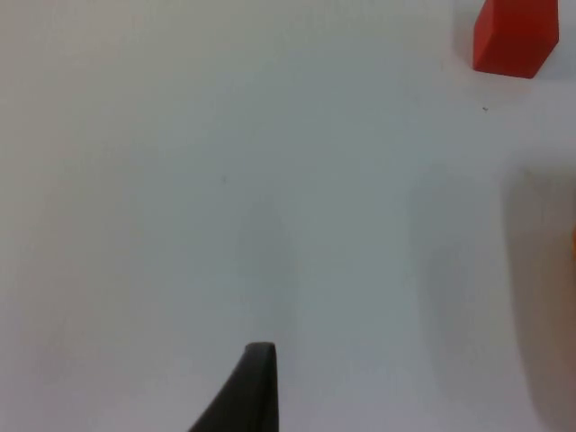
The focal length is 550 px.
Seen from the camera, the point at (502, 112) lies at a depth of 44.1 cm.
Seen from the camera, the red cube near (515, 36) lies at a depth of 41.5 cm.
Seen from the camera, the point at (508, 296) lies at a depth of 38.6 cm.
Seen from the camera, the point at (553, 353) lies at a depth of 37.2 cm.
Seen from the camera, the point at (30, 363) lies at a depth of 36.2 cm.
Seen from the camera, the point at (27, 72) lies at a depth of 44.7 cm.
